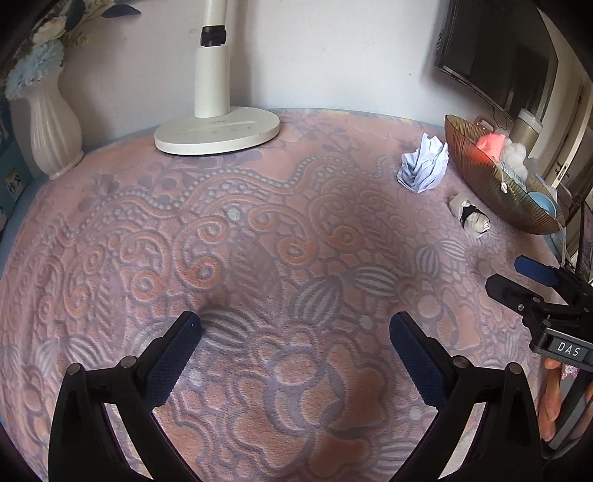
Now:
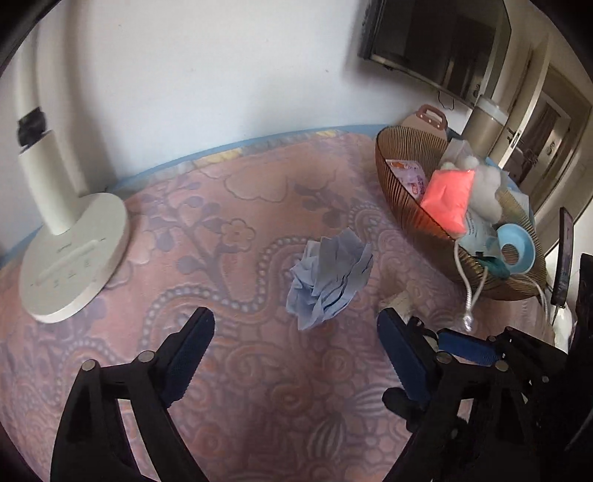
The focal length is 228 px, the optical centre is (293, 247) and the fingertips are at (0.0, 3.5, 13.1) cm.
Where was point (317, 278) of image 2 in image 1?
[419, 157]
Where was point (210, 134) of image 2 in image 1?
[326, 97]
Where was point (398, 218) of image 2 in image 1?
[460, 162]
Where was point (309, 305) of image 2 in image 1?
[412, 178]
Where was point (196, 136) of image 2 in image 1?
[316, 96]
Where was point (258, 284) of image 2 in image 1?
[377, 168]
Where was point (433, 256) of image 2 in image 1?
[482, 187]
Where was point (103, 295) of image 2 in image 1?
[259, 149]
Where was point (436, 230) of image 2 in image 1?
[484, 158]
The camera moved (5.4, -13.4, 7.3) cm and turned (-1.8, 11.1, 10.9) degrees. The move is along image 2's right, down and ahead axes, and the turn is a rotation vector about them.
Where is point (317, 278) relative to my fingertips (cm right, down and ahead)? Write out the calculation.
Match in image 1: (419, 157)
Lens distortion: too large to triangulate
Depth by eye ≈ 13.3 cm
Right of the camera = (x - centre x) · depth / focal length = (317 - 293) · 13.3 / 228 = 1.4 cm
Down from the camera = (y - centre y) · depth / focal length = (278 - 247) · 13.3 / 228 = 1.8 cm
From the fingertips = (right, down, depth) - fingertips = (1.4, 1.8, 13.3) - (0.0, 3.5, 13.1) = (1.4, -1.7, 0.2) cm
Between the fingers? maybe
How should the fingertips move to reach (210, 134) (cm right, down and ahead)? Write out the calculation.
Match in image 1: (326, 97)
Lens distortion: too large to triangulate
Depth by eye ≈ 27.2 cm
Right of the camera ≈ -11.5 cm
Down from the camera ≈ -15.6 cm
From the fingertips = (right, down, depth) - fingertips = (-11.5, -15.6, 27.2) - (0.0, 3.5, 13.1) = (-11.5, -19.1, 14.1) cm
Between the fingers? no
